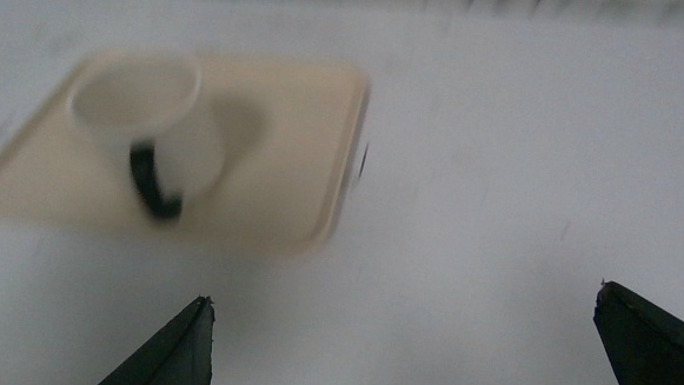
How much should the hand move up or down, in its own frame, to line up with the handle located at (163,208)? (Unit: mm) 108 mm down
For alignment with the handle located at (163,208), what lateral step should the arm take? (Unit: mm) 141 mm left
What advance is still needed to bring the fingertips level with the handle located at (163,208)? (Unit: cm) ~20.9 cm
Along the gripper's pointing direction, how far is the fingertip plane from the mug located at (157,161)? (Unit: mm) ~197 mm
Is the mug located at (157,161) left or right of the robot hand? left
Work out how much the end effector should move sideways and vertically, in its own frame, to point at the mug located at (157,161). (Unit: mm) 132 mm left / 64 mm down
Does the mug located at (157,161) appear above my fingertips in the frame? yes
